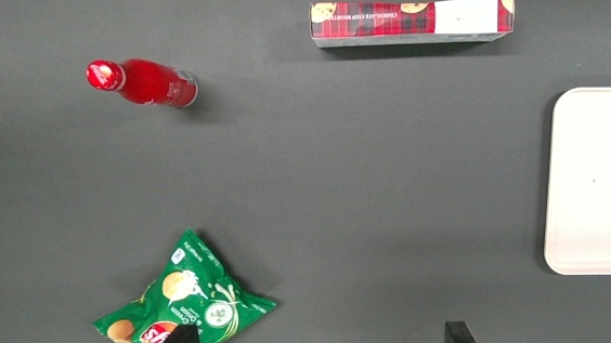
Question: Turned upside down by a half turn, would the image show the red cookie box at pixel x=412, y=22 in its right half?
Answer: No

Question: With sorted(objs, key=lambda o: o.x), would the red cookie box at pixel x=412, y=22 appear before or after a detection at the image's centre column?
Answer: After

